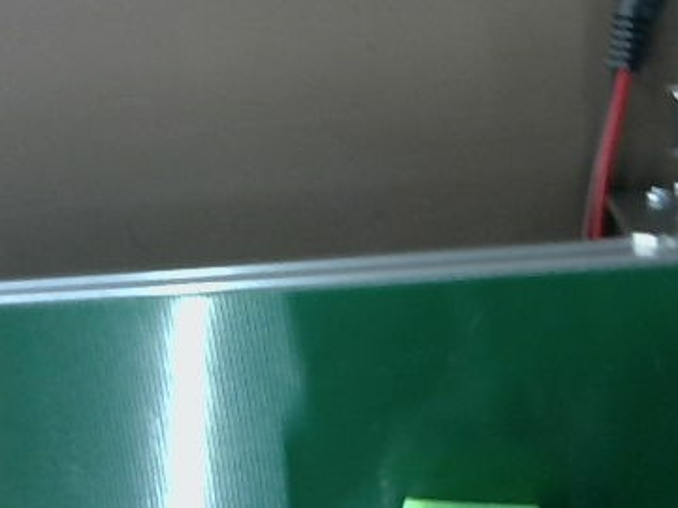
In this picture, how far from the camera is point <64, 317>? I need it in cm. 16.0 cm
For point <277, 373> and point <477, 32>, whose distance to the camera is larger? point <477, 32>
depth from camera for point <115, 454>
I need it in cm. 16.4 cm
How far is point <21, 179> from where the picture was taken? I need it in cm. 22.7 cm
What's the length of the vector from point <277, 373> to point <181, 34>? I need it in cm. 9.9 cm
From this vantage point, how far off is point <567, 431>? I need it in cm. 14.9 cm
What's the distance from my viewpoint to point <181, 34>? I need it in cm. 21.4 cm
